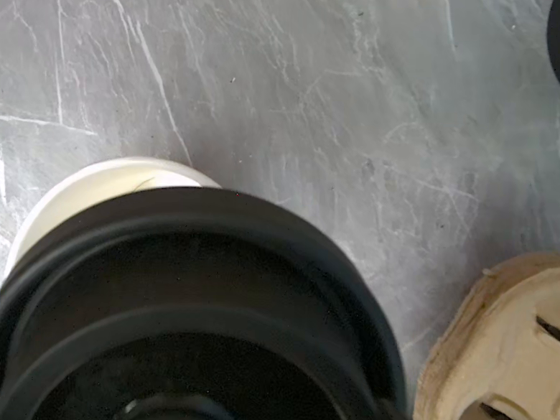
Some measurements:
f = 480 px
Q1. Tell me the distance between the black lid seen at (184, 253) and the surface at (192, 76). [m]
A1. 0.184 m

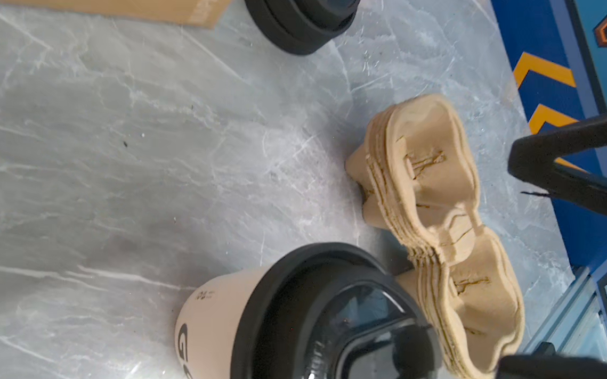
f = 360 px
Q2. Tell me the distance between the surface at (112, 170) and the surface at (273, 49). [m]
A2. 0.159 m

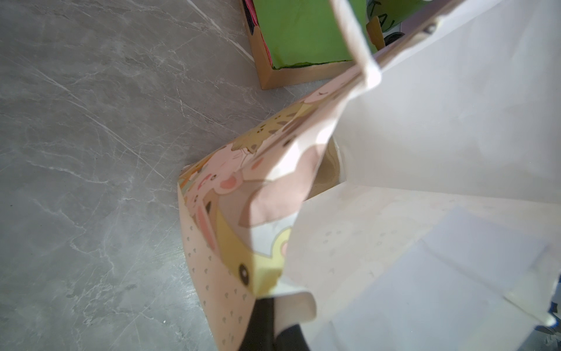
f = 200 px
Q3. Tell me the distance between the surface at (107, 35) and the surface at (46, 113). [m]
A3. 0.119 m

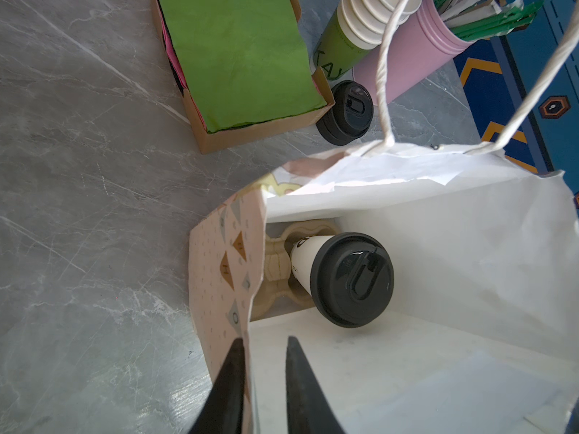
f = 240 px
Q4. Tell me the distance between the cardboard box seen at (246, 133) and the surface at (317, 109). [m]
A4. 0.118 m

